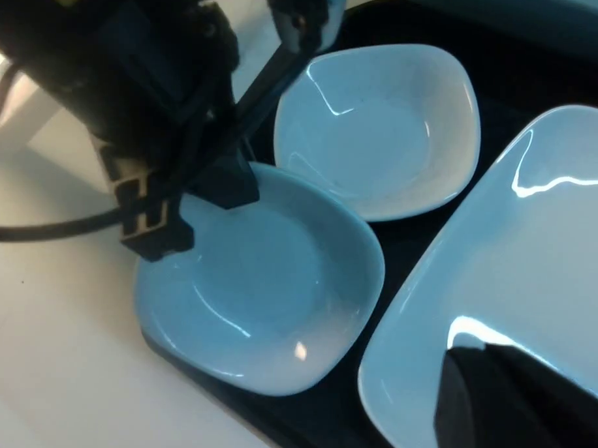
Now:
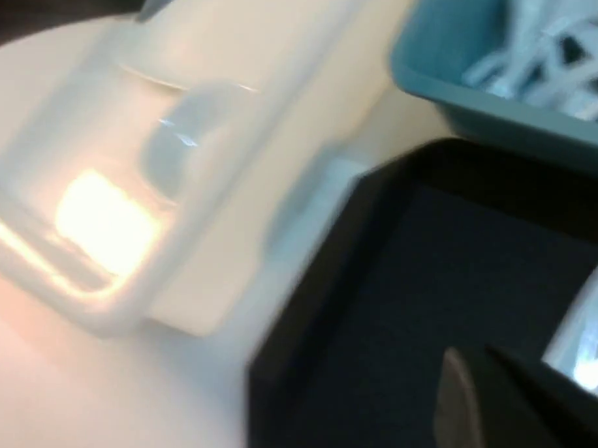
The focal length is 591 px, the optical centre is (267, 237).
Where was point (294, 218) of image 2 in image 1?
hidden
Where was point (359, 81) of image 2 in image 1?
out of view
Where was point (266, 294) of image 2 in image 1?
hidden
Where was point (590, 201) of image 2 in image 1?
[500, 52]
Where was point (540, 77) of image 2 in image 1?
out of view
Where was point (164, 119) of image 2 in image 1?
out of view
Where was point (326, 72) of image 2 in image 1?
out of view
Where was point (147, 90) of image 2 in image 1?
out of view
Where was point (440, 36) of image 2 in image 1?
out of view
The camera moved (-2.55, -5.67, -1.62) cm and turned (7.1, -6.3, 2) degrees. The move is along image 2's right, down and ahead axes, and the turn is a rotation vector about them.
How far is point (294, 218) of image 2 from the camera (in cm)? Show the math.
In image 1: hidden, so can't triangulate
Depth ≈ 49.6 cm
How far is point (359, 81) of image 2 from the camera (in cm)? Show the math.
In image 1: out of view, so can't triangulate
Depth ≈ 53.1 cm
